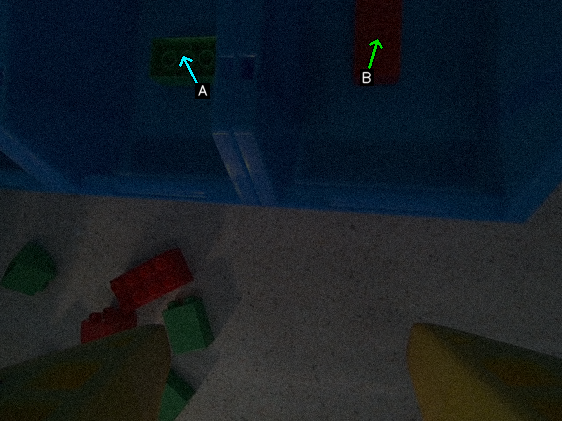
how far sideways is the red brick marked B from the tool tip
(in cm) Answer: right: 6.3 centimeters
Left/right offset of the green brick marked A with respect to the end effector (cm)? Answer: left: 8.0 centimeters
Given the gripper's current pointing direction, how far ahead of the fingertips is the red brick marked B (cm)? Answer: about 19.4 centimeters
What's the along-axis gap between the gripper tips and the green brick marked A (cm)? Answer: about 22.6 centimeters
